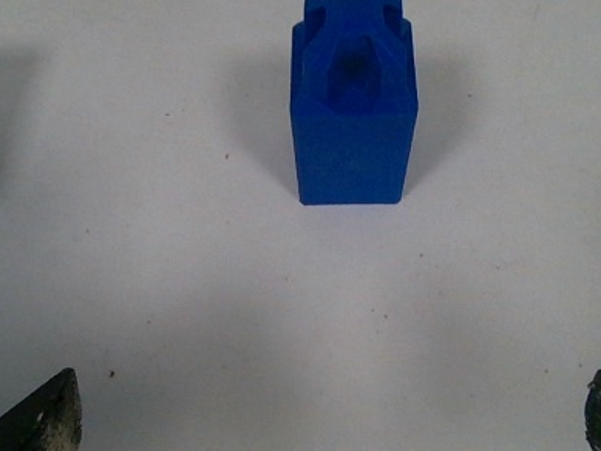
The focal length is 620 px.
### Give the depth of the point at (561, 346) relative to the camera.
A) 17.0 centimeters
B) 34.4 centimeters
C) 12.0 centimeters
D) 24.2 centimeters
D

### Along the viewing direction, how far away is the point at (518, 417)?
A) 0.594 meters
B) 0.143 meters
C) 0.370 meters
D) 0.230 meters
D

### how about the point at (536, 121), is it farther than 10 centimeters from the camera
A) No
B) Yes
B

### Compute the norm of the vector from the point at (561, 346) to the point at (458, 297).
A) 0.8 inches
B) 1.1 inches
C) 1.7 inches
C

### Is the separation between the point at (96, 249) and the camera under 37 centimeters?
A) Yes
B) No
A

